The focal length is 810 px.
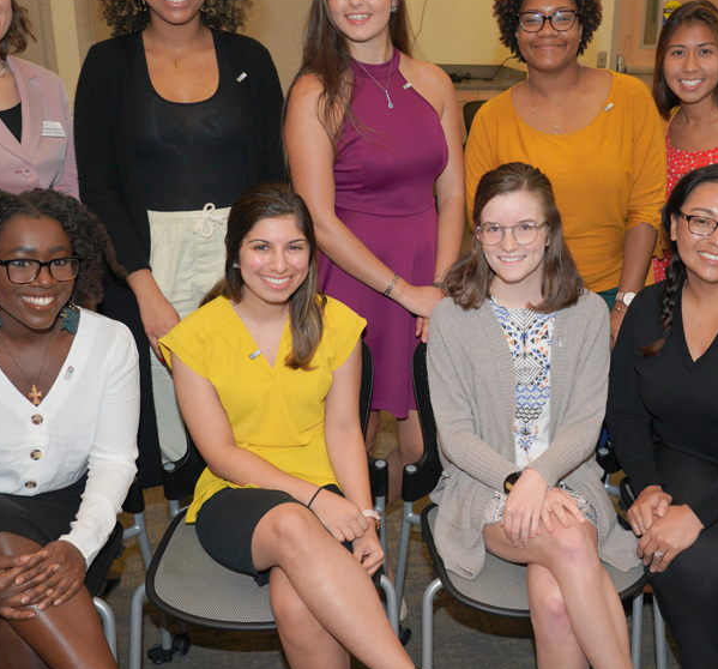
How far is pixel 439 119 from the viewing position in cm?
230

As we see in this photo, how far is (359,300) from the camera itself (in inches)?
89.4

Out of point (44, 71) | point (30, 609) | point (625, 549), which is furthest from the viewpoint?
point (44, 71)

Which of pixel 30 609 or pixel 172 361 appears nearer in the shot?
pixel 30 609

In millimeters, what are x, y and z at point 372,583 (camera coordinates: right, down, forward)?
(29, 540, 1760)

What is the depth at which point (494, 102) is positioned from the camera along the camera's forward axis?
2.45 meters

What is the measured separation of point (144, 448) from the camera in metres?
2.32

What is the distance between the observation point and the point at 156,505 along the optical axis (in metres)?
3.09

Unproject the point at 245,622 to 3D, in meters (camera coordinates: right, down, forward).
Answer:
(-0.24, 0.61, 1.71)

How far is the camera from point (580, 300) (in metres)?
2.05

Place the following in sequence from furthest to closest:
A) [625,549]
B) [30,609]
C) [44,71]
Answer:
1. [44,71]
2. [625,549]
3. [30,609]

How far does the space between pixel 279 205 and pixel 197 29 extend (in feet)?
2.21

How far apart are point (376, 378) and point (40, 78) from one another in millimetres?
1252

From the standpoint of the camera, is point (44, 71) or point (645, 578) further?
point (44, 71)

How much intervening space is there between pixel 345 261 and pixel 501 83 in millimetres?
5084

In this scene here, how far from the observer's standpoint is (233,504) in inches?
73.5

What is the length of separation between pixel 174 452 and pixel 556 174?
1392 mm

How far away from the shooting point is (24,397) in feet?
5.88

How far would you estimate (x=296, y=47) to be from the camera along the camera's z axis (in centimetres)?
504

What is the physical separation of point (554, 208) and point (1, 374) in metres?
1.35

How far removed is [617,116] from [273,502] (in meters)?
1.46

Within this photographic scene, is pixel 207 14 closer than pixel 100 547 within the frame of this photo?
No

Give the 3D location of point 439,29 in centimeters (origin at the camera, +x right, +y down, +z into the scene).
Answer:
(70, -267, 701)
